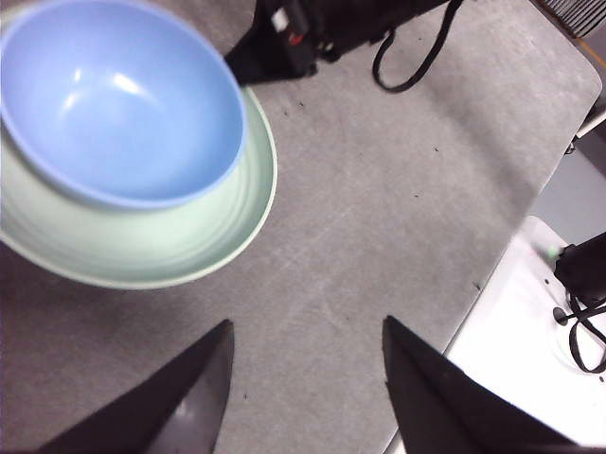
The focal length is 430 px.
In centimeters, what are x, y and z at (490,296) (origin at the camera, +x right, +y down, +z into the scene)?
(17.6, 6.7, 42.1)

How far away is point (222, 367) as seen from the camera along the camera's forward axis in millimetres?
107

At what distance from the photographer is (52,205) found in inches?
10.20

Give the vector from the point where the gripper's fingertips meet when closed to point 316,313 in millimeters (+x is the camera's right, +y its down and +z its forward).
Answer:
(4, 37, 210)

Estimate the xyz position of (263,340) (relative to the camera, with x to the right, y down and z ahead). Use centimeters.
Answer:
(-3.3, 8.1, 30.6)

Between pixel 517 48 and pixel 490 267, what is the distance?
429 millimetres

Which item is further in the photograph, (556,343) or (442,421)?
(556,343)

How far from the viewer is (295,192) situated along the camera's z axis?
1.230ft

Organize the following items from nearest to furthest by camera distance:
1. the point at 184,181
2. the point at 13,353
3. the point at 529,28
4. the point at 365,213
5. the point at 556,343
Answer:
the point at 13,353 → the point at 184,181 → the point at 365,213 → the point at 556,343 → the point at 529,28

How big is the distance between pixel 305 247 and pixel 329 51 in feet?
0.498

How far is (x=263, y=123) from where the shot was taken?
0.344 m

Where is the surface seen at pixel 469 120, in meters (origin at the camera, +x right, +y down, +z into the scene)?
(0.198, -0.133, 0.537)

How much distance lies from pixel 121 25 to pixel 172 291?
0.176 m

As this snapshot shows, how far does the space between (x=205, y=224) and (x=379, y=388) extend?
0.179 metres

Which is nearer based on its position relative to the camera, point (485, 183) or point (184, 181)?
point (184, 181)

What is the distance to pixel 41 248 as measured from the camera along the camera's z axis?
24.6cm

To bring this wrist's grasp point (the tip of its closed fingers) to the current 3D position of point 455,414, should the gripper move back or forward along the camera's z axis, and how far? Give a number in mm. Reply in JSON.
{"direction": "back", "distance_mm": 49}

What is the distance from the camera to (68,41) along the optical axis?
0.261 meters

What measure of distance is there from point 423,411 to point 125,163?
25.5 cm

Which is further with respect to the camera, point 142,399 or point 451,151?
point 451,151

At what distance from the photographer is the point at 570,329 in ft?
1.472

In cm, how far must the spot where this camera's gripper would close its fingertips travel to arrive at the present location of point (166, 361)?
18.5

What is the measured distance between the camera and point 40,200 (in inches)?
10.10

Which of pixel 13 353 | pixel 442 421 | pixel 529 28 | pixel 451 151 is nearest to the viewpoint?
pixel 442 421

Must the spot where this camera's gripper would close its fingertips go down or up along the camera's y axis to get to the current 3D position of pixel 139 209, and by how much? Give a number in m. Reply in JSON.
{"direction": "up", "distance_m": 0.041}

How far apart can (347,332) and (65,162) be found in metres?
0.228

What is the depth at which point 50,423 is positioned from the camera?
23.6 cm
